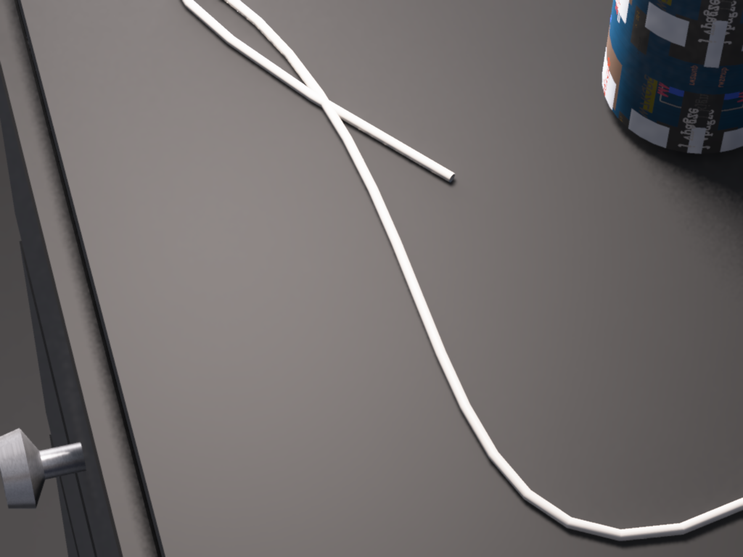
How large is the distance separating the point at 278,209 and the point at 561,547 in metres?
0.153

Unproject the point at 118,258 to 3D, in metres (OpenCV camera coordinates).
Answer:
(-0.081, -0.006, 0.754)

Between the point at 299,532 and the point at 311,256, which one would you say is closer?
the point at 299,532

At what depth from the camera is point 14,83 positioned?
81.9 centimetres

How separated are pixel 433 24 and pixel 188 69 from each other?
0.287ft

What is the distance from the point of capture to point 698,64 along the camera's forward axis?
745mm

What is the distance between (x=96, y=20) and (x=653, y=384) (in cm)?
23.7

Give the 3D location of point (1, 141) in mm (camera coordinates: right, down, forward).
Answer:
(-243, -90, 1543)

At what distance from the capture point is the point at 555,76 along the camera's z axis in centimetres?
80.6

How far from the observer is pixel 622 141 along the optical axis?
789mm

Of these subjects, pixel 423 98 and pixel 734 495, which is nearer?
pixel 734 495

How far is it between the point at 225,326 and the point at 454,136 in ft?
0.357

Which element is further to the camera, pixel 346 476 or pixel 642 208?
pixel 642 208

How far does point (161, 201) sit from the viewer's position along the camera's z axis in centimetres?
76.9

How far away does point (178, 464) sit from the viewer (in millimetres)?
707

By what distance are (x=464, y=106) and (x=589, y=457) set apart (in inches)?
5.72

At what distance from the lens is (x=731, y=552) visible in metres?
0.692

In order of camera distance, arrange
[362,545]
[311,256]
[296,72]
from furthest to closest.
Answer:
[296,72] → [311,256] → [362,545]

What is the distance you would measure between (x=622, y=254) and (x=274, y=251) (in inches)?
4.41

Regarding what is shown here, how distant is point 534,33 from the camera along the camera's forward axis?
81.8 cm

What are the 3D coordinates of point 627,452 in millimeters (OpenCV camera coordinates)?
(77, 53, 713)

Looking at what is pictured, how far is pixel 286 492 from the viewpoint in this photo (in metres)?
0.702

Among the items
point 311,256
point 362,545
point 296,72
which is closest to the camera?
point 362,545
